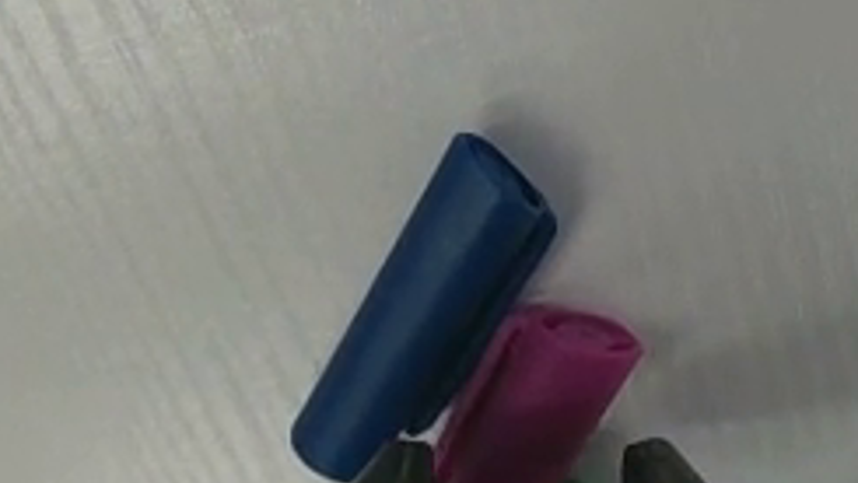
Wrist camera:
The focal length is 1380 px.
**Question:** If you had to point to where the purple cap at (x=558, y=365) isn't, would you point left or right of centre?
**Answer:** left

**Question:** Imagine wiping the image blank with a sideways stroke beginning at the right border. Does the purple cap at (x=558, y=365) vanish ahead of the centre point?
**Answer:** yes

